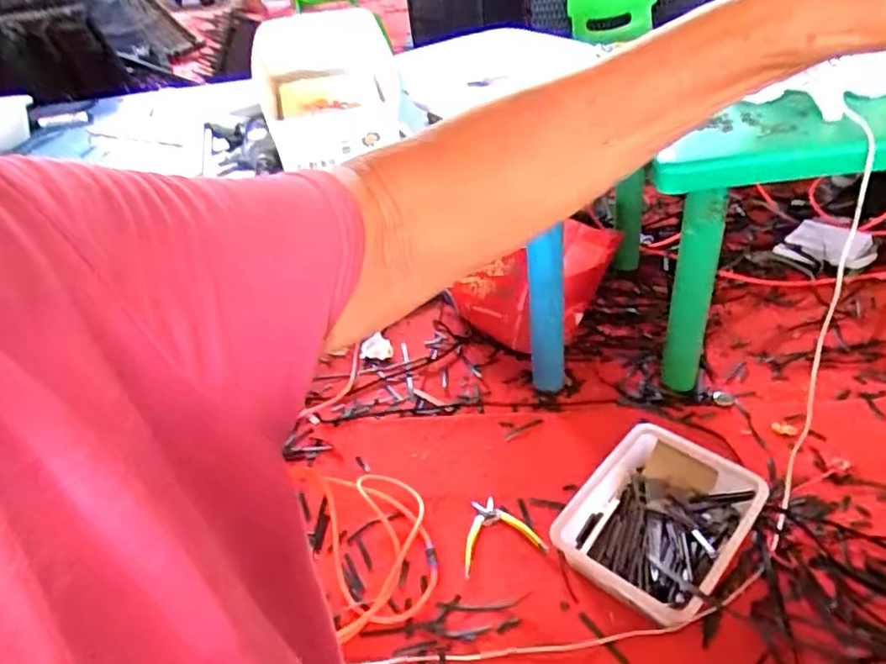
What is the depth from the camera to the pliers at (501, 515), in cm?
97.8
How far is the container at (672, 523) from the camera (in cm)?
92.8
